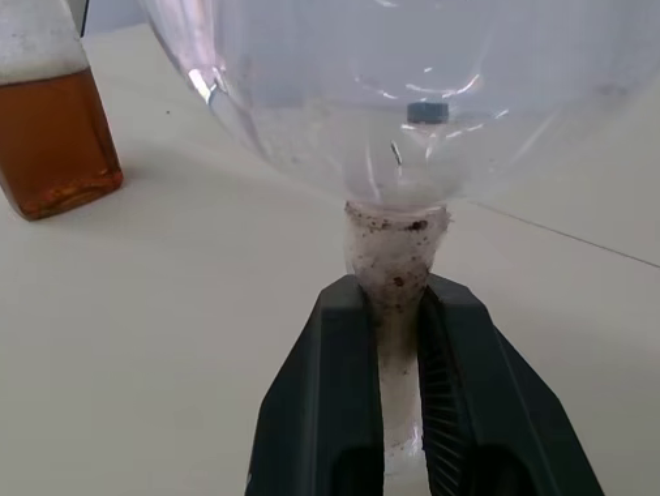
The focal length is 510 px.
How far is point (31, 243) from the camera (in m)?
0.240
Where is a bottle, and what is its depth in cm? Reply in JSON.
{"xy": [0, 33], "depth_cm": 21.2}
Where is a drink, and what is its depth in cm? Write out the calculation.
Pixel: (59, 142)
Edges: (23, 82), (60, 211)
Span in the image = √((60 - 23)² + (211 - 82)²) = 134 px
Real span ≈ 6.5 cm
Distance = focal length × real span / span in the image = 510 × 6.5 / 134 = 24.7 cm
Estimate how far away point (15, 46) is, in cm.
21.7
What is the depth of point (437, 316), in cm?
7.8
